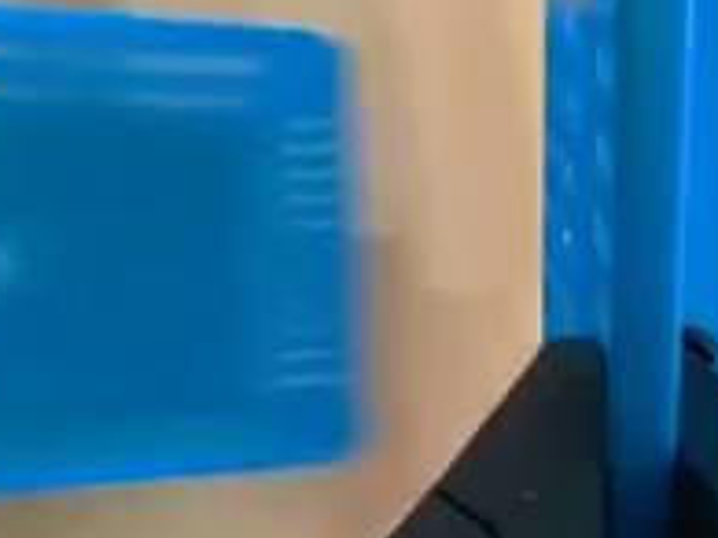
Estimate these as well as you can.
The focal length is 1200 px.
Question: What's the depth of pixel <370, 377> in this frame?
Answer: 38.4 cm.

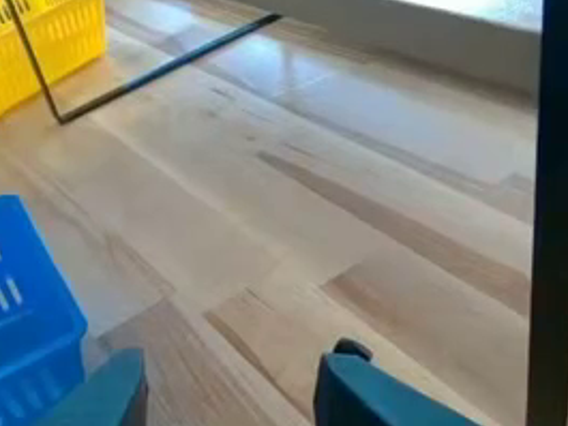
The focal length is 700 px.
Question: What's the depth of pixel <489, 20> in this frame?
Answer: 14.0 cm.

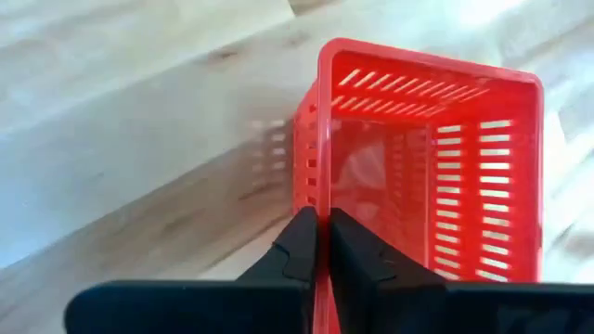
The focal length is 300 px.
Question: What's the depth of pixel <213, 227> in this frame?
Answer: 14.3 cm.

